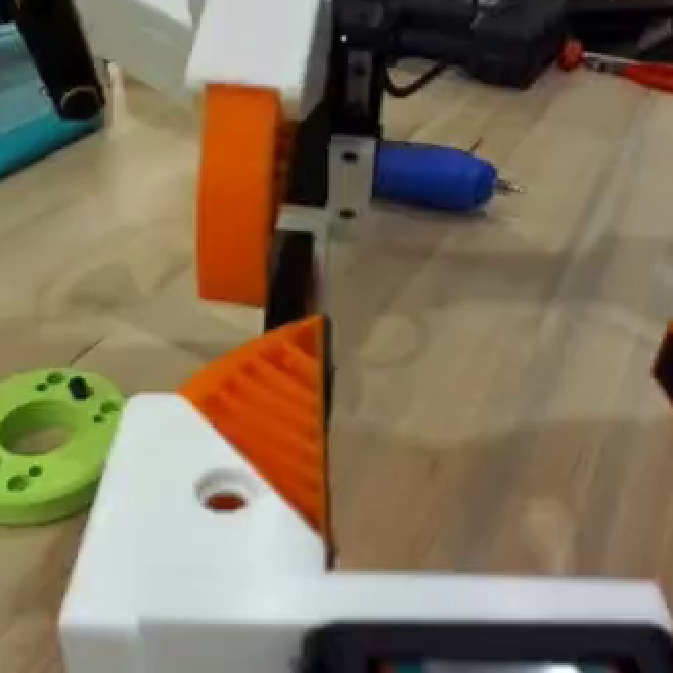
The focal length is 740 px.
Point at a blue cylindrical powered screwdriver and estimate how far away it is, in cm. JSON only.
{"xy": [430, 174], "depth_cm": 56.1}
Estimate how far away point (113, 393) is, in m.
0.381
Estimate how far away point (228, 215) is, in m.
0.228
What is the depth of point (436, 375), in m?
0.430
